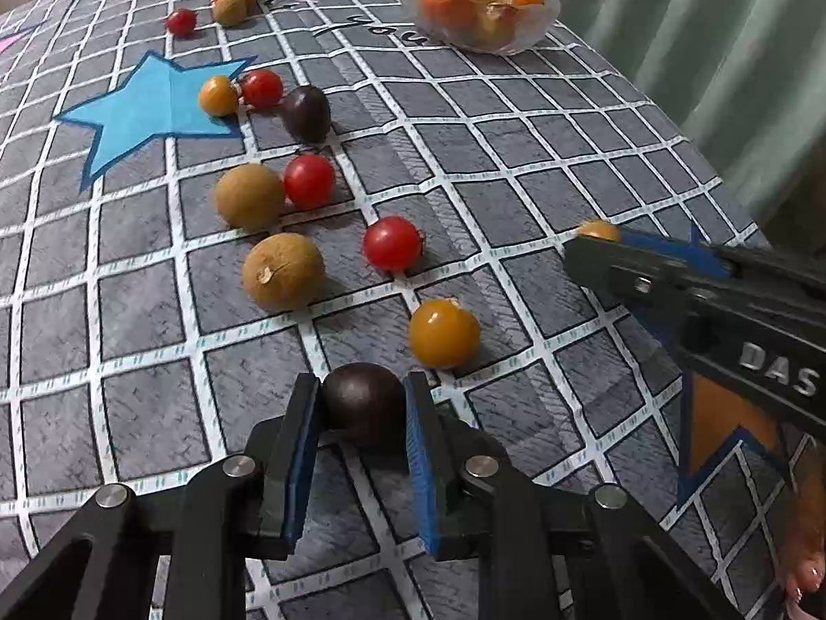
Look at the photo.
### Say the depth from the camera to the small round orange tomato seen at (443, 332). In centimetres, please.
Somewhere near 12.8 centimetres.

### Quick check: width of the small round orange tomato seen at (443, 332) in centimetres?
It measures about 2.3 centimetres.

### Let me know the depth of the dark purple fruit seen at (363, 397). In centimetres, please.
The camera is 10.7 centimetres from the dark purple fruit seen at (363, 397).

